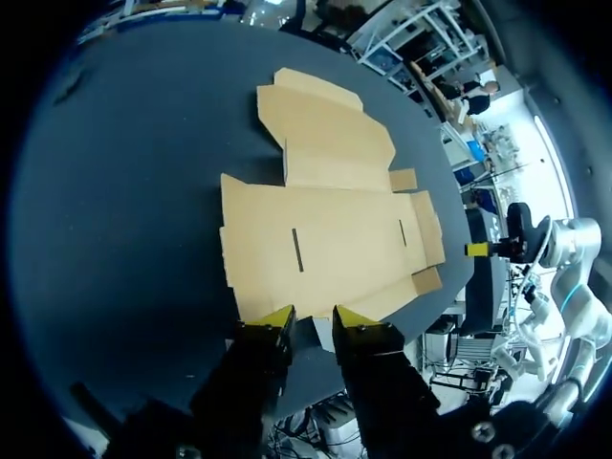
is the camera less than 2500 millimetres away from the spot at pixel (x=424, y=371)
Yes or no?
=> yes
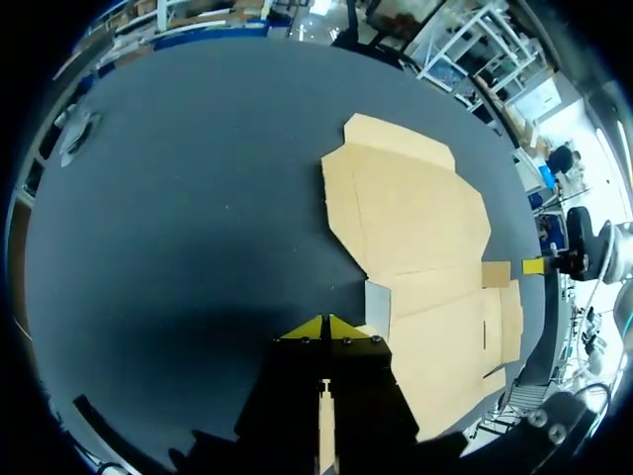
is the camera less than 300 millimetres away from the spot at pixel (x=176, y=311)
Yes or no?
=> yes
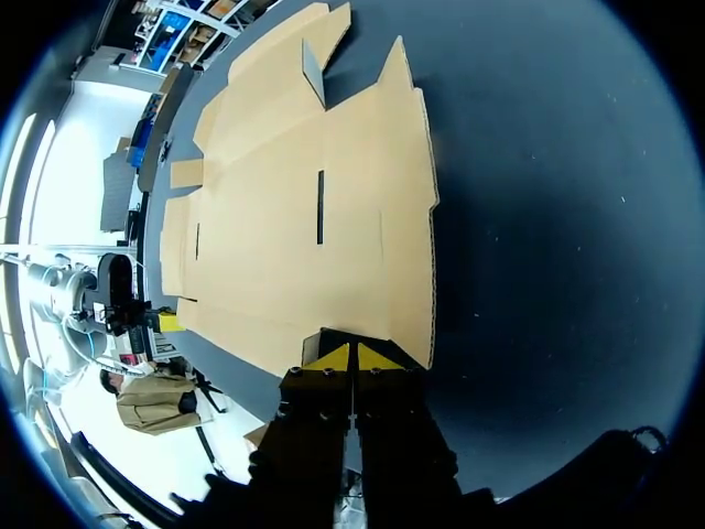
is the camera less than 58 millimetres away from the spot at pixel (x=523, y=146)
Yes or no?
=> no
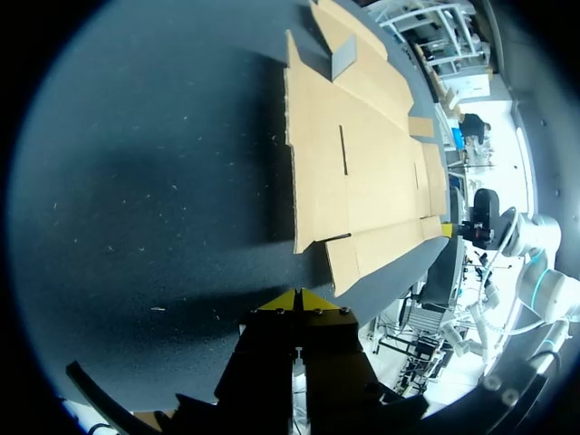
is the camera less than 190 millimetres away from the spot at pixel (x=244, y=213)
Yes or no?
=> yes
